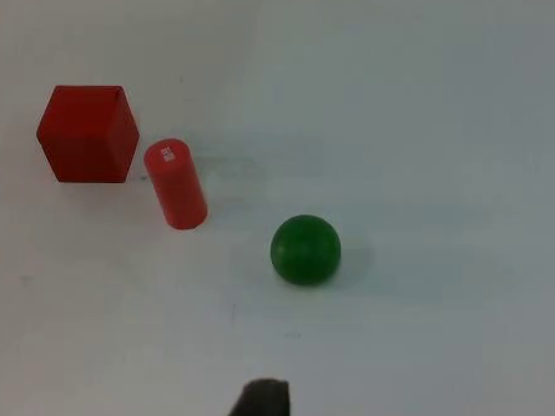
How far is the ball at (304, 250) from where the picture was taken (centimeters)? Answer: 45.2 cm.
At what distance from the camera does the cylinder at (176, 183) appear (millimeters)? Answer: 483 mm.
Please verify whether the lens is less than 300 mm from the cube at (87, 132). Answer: No.
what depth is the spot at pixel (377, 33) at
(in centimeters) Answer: 63.8 cm.
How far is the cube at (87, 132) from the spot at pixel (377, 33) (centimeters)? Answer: 26.1 cm.
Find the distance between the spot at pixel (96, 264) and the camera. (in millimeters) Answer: 504 mm.
